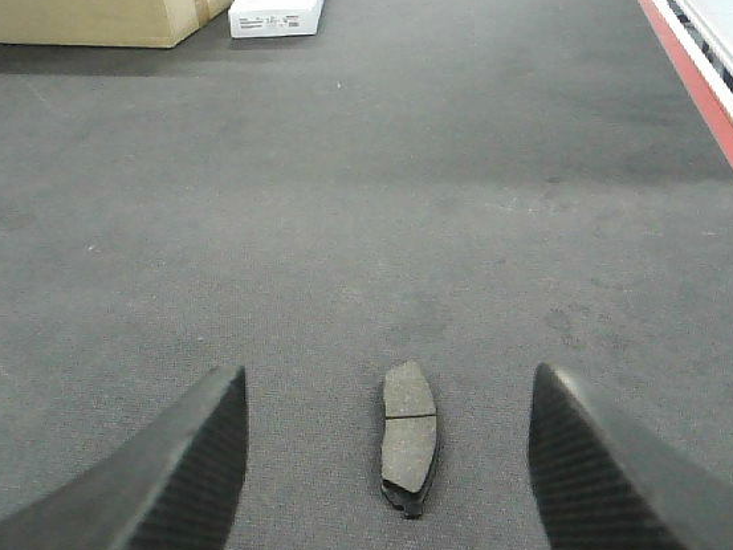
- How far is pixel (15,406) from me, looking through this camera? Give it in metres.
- The camera is 0.46 metres from pixel (15,406).
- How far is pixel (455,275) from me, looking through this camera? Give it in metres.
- The camera is 0.54 metres from pixel (455,275).
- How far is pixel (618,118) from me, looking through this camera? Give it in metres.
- The camera is 0.76 metres from pixel (618,118).
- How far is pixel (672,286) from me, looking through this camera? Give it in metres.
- The camera is 0.51 metres from pixel (672,286).
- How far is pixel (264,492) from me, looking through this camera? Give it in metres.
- The camera is 0.40 metres from pixel (264,492).
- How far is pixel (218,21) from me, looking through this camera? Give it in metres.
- The camera is 1.14 metres from pixel (218,21).
